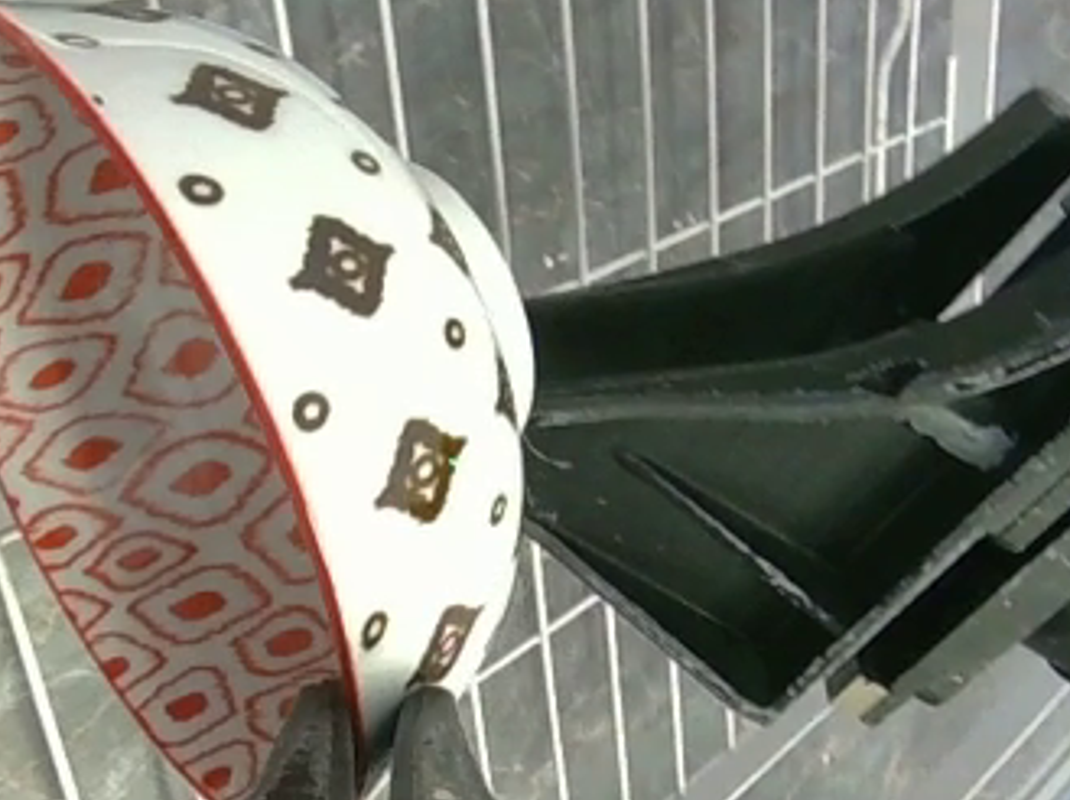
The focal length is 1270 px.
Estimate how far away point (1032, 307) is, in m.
0.19
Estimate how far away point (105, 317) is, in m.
0.18
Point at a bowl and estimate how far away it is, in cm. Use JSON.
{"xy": [235, 343], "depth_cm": 12.1}
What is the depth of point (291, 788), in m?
0.11
